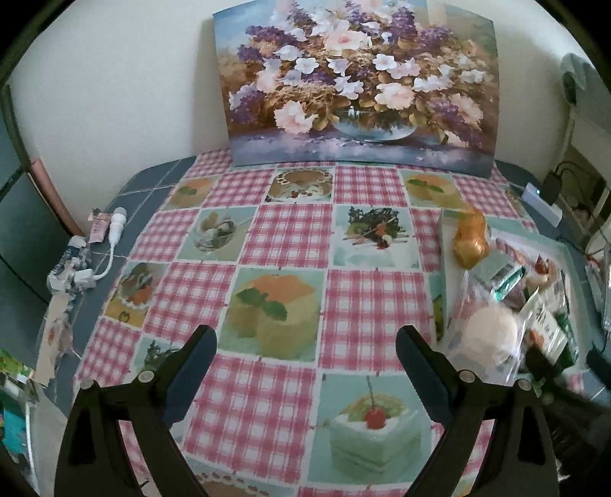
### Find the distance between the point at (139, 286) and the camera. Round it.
approx. 0.31 metres

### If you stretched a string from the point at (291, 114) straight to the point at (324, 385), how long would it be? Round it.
approx. 0.46 metres

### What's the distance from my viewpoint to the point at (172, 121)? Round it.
approx. 0.51 metres

